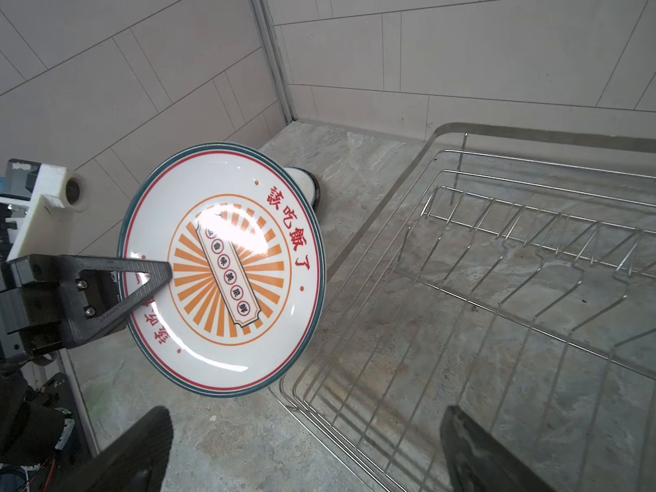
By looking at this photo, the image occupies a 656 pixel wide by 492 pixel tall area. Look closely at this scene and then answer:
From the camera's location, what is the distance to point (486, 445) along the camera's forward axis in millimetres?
74

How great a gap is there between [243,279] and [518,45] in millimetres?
506

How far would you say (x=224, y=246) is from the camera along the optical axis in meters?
0.21

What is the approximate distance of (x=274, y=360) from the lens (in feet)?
0.63

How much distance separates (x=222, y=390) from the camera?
0.20 m

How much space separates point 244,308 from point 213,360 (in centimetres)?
4.8

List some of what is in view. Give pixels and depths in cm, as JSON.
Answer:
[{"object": "rack", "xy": [516, 298], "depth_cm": 35.5}, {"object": "held plate", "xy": [226, 273], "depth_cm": 20.9}]

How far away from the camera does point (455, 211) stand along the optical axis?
0.46 metres

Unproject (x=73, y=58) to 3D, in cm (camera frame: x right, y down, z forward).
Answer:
(-44.4, -30.7, 45.6)

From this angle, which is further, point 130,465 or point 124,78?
point 124,78

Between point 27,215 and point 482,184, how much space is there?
56.9cm

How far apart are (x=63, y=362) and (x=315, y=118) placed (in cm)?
75.8

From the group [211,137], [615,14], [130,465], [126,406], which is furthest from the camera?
[211,137]

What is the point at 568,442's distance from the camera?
26.2 cm

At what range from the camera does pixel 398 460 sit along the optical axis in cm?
27.0

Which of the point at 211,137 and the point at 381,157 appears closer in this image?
the point at 381,157

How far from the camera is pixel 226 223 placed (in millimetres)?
210

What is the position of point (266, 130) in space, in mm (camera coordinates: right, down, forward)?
(-184, -308, 799)
